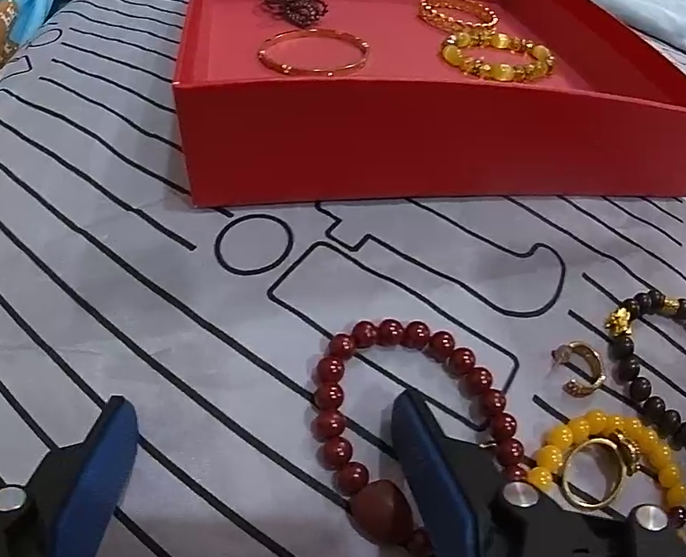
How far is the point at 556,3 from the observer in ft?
0.91

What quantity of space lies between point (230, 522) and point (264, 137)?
108 millimetres

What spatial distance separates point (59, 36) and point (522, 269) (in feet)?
0.98

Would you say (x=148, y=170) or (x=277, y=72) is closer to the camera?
(x=148, y=170)

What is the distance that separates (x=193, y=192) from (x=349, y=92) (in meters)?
0.06

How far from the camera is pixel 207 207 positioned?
0.532 ft

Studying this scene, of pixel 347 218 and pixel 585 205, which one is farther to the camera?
pixel 585 205

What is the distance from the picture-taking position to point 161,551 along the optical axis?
0.312 feet

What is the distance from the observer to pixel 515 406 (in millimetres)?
130

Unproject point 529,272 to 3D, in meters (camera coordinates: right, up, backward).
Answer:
(0.065, 0.002, -0.161)

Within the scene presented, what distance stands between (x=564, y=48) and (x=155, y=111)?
263mm

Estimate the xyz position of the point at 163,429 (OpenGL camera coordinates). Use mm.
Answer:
(-45, -39, -114)

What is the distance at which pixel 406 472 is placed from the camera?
11.0 cm

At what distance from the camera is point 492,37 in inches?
10.81

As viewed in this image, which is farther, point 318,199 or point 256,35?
point 256,35

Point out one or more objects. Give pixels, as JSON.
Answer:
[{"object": "dark red bead bracelet", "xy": [406, 330]}, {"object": "thin gold bangle", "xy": [313, 52]}, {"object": "amber bead bracelet", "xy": [496, 52]}, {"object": "gold chain bracelet", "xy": [458, 12]}]

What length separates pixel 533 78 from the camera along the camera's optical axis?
25.0 cm

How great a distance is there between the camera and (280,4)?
0.891 ft
